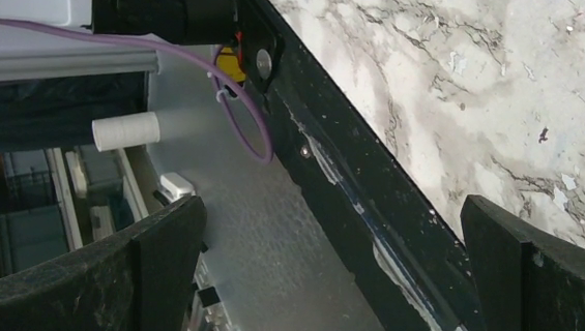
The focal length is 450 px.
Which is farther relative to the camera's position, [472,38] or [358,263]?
[358,263]

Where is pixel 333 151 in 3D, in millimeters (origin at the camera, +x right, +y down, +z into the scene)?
(36, -12, 385)

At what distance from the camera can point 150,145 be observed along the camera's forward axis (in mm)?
975

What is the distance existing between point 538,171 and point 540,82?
1.83 inches

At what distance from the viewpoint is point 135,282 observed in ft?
0.349

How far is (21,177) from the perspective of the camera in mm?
2237

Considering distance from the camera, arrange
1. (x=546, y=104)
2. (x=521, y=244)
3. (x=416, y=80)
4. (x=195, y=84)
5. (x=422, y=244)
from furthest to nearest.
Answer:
(x=195, y=84) > (x=422, y=244) > (x=416, y=80) > (x=546, y=104) > (x=521, y=244)

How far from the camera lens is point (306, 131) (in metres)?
0.415

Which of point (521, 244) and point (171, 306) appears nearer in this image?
point (521, 244)

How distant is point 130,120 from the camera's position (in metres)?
0.870

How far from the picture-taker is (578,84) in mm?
194

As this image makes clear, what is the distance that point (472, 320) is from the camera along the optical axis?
284 mm

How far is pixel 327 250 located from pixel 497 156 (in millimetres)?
217

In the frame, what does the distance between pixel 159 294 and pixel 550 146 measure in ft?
0.630

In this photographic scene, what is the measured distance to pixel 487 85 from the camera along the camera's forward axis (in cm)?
23.7

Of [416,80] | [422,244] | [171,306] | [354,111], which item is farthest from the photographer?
[354,111]

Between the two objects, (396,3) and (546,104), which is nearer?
(546,104)

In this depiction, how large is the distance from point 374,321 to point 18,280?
332 millimetres

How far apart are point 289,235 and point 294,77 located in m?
0.172

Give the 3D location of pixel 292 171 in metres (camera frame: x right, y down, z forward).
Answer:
(0.001, 0.005, 0.452)

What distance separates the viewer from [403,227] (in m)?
0.326

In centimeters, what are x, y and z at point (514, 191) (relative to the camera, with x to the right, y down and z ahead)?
(12.3, 1.5, 23.6)

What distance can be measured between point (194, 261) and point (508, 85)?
181 millimetres
